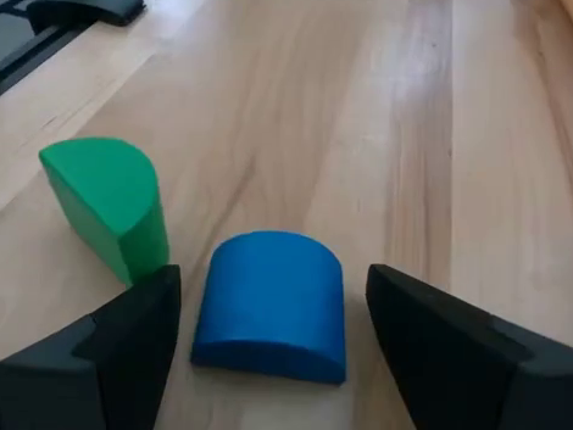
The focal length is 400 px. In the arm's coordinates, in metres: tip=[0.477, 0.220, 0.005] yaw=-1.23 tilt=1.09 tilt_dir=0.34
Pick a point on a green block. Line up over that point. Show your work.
Green block: pixel (101, 173)
Where the gripper would land: (272, 279)
Error right in the image: about -0.044 m
Error up in the image: about 0.013 m
Image right, in the arm's axes = (cos(yaw), sin(yaw)) = (cos(-1.23), sin(-1.23)) = (0.334, -0.942)
Image up, in the arm's axes = (-sin(yaw), cos(yaw)) = (0.942, 0.334)
Move = error right * image right + error up * image up = -0.044 * (0.334, -0.942) + 0.013 * (0.942, 0.334) = (-0.002, 0.046) m
Goal = tip + move = (0.477, 0.220) + (-0.002, 0.046) = (0.475, 0.266) m
Length of the move = sqrt((-0.002)^2 + 0.046^2) = 0.046 m
Lined up before moving (within 0.02 m)? 0.046 >= 0.02, so no
